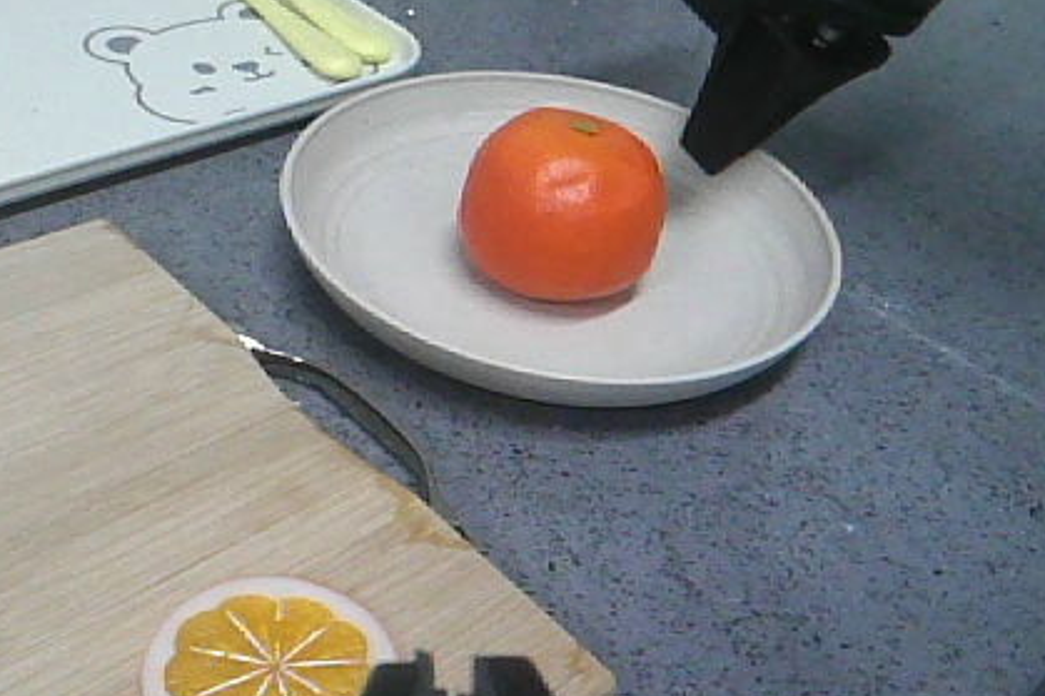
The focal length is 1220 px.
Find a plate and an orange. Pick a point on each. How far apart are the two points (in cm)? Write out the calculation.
Plate: pixel (739, 285), depth ≈ 45.9 cm
Orange: pixel (562, 198), depth ≈ 40.0 cm
Difference across the image ≈ 7.5 cm
Depth difference = 45.9 - 40.0 = 5.9 cm
Straight-line distance = √(difference across the image² + depth difference²) = √(7.5² + 5.9²) = 9.5 cm
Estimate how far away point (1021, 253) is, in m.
0.50
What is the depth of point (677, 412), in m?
0.40
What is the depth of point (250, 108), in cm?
51.1
